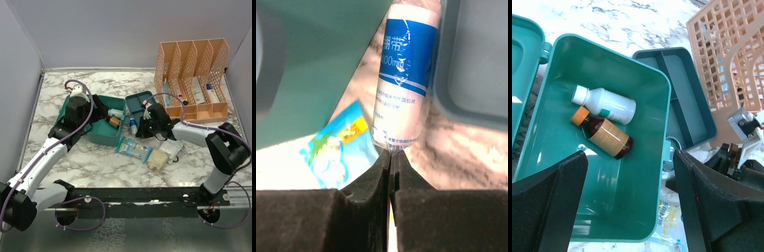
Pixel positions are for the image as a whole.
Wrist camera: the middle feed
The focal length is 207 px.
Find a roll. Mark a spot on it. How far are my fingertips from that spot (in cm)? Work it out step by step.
Where the fingertips would meet: at (392, 152), depth: about 14.9 cm
Roll: at (404, 78), depth: about 11.7 cm
Forward = object depth - fingertip depth = 11.7 - 14.9 = -3.2 cm
Right of the fingertips: about 0.8 cm
Down from the fingertips: about -4.5 cm
Distance = sqrt(forward^2 + right^2 + down^2) = sqrt((-3.2)^2 + 0.8^2 + (-4.5)^2) = 5.6 cm
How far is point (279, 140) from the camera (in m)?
0.168
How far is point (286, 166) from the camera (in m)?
0.262
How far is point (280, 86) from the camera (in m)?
0.126
